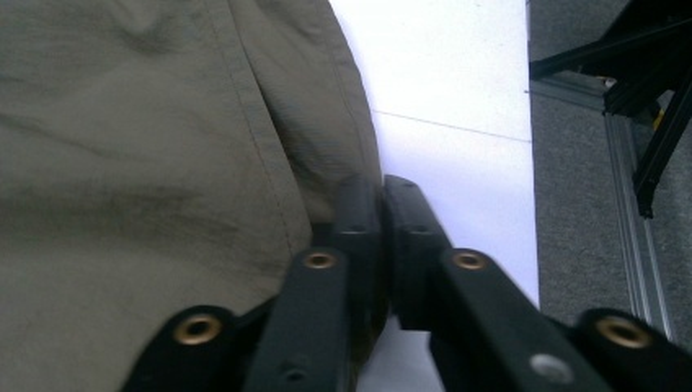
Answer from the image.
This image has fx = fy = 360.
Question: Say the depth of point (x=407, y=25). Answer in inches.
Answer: 6.6 in

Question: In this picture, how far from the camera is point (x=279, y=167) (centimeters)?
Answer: 10.7 cm

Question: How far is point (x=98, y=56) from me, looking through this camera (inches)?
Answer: 5.5 in

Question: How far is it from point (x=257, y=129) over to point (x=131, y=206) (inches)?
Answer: 1.7 in

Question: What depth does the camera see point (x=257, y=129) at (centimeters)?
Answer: 11.5 cm

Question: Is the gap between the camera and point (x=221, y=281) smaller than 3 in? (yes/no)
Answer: no

